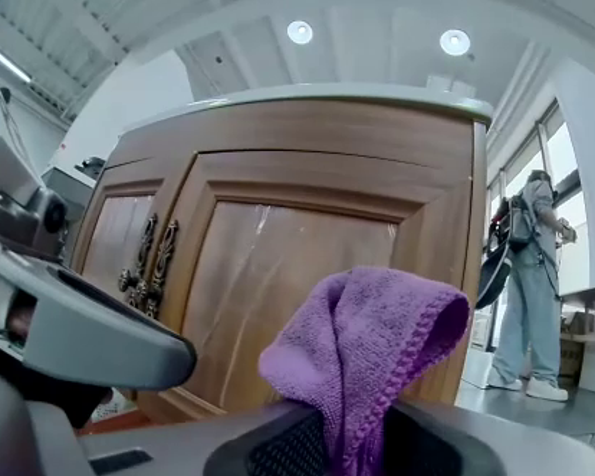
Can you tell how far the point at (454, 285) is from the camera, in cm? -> ~11.3 cm.
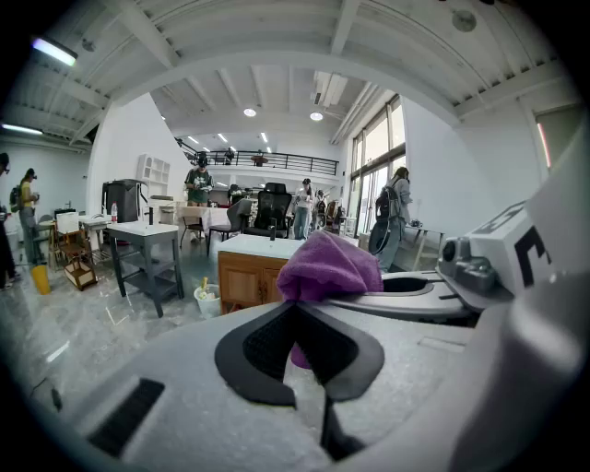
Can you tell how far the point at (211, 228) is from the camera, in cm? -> ~165.7 cm.
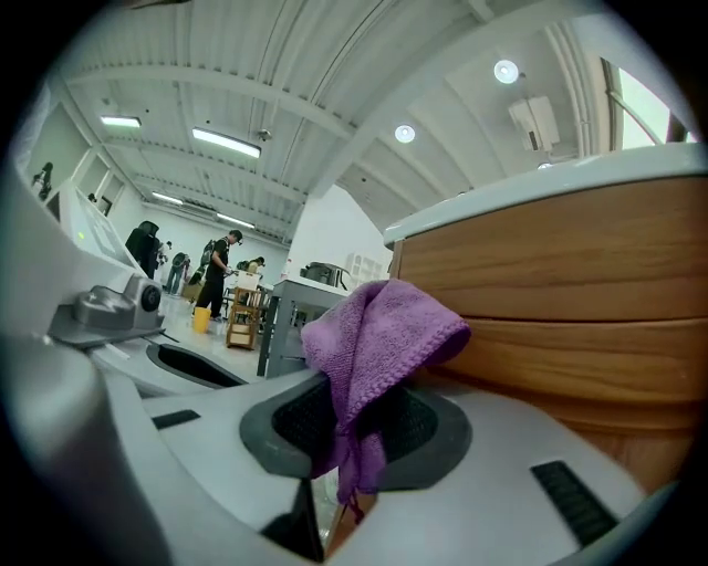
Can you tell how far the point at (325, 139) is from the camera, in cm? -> ~196.0 cm.
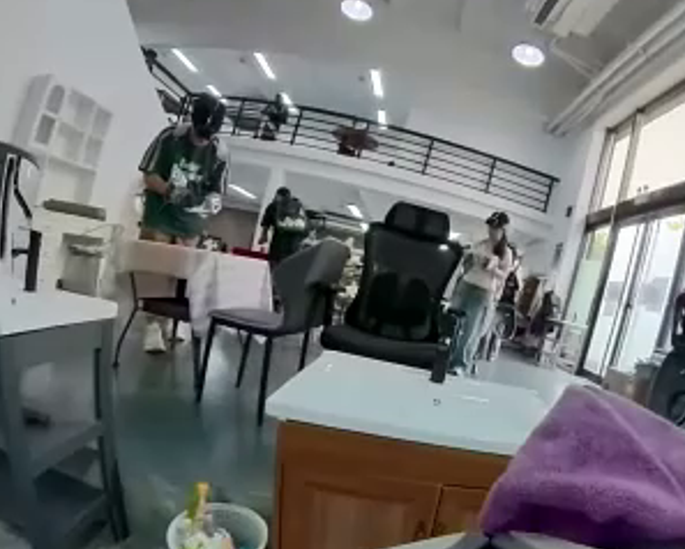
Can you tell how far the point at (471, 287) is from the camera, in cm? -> ~255.3 cm.
